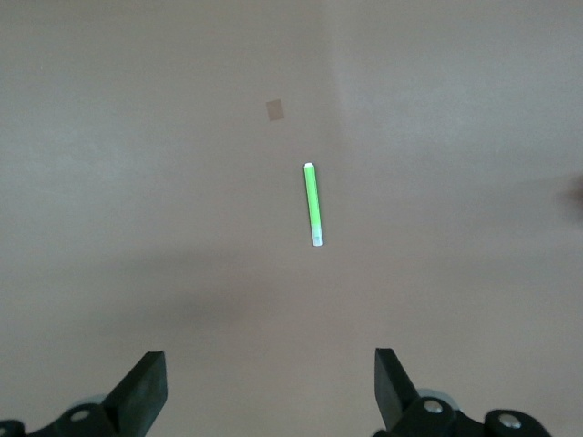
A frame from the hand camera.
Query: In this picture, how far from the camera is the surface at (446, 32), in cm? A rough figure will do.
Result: 53 cm
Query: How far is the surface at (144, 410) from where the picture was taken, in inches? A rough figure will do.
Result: 5 in
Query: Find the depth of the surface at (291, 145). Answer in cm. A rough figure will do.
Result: 56 cm
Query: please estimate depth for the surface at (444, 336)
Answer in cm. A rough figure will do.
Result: 59 cm
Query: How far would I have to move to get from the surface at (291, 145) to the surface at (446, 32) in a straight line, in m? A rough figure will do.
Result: 0.29 m
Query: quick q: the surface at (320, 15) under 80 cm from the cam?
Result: yes
